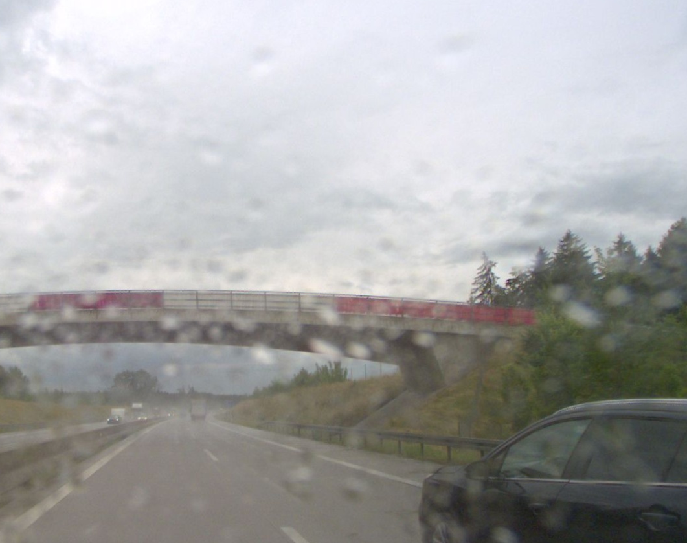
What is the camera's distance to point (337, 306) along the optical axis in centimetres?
3842

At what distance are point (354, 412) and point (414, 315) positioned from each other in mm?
10371

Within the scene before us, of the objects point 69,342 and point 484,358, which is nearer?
point 69,342

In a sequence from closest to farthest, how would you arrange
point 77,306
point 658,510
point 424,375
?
point 658,510
point 77,306
point 424,375

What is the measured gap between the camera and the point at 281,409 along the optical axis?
44477 millimetres

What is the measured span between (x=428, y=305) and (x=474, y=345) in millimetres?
3446

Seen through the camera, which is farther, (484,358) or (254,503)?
(484,358)

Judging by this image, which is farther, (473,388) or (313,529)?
(473,388)

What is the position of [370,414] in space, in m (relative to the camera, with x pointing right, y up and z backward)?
(1.77, -9.69, -45.10)

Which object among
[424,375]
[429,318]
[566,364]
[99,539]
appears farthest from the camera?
[424,375]

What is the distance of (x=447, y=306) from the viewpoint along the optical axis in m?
40.0

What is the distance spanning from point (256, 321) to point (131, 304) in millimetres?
7369

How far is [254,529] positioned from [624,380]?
1435cm

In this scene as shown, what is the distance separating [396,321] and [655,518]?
3520 cm

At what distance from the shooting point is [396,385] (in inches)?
1855

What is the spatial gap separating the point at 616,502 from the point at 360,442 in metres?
26.6

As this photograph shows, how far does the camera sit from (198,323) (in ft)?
119

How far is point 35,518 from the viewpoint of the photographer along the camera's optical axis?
796cm

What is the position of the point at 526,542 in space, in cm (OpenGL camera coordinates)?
(116, -174, -433)

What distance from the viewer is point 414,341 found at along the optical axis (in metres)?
41.1

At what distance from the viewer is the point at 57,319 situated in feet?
110

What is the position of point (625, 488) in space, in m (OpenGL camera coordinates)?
(1.47, -1.18, -3.82)

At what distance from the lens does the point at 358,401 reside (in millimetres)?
47278
